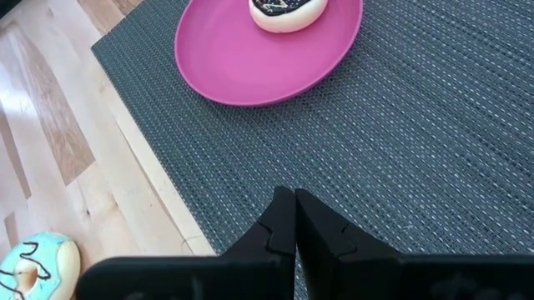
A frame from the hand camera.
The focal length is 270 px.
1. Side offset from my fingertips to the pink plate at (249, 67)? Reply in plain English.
1.2 inches to the left to line up with the pink plate at (249, 67).
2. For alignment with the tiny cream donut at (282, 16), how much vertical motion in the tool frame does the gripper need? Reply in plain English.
About 3.4 inches up.
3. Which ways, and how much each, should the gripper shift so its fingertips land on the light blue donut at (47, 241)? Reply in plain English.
8.8 inches to the left, 4.5 inches down and 4.5 inches forward to get there.
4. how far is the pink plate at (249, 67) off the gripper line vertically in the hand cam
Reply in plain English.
Approximately 1.5 inches up.
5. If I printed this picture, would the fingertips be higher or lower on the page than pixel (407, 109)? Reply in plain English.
In the picture, the fingertips appear lower than pixel (407, 109).
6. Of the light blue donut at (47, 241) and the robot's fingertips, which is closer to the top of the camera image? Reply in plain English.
The robot's fingertips are nearer the top of the camera image than the light blue donut at (47, 241).
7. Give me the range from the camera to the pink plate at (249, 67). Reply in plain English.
Close to 11.1 inches.
